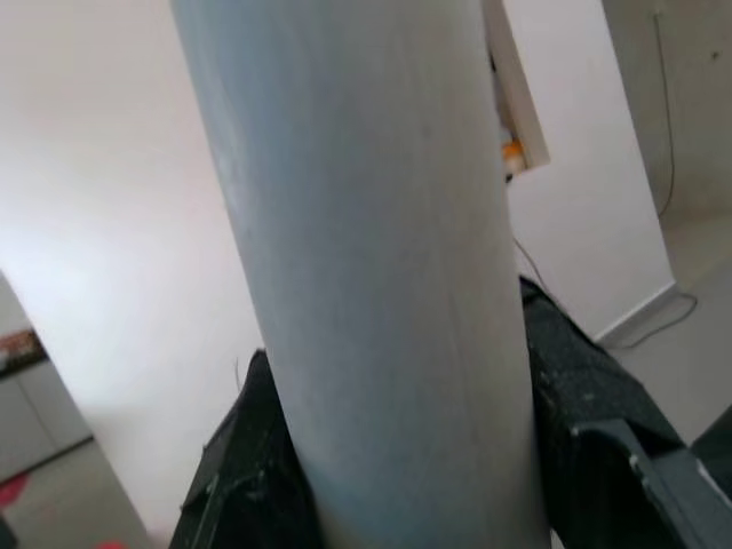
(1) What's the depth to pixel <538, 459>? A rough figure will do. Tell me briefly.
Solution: Approximately 7 cm.
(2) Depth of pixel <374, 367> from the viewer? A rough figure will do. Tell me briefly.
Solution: 5 cm from the camera.
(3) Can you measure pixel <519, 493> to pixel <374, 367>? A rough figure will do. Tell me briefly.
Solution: Looks like 3 cm.
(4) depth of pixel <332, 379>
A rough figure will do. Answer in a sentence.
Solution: That's 6 cm.
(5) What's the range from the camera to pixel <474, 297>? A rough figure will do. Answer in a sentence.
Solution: It's 5 cm away.
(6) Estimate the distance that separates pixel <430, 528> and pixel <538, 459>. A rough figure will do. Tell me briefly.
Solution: Roughly 2 cm.
